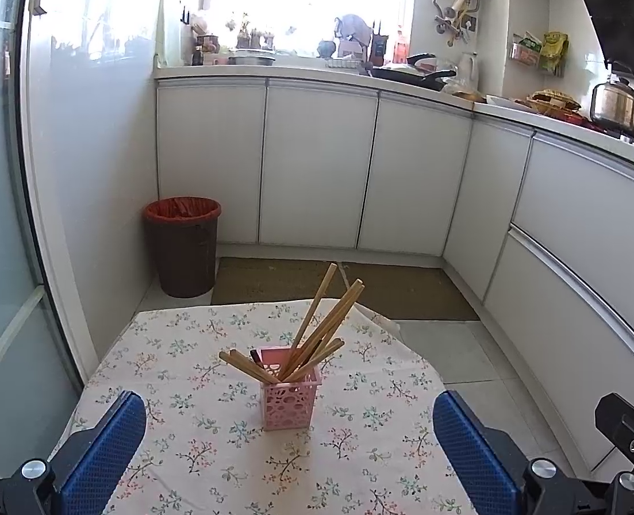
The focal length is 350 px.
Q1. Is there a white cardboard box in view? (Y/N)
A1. N

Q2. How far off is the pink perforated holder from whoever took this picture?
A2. 17.2 inches

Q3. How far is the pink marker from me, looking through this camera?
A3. not in the image

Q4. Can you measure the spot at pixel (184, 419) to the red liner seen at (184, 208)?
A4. 36.6 inches

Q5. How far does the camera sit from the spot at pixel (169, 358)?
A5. 22.0 inches

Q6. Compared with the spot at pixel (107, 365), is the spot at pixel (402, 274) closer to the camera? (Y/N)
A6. N

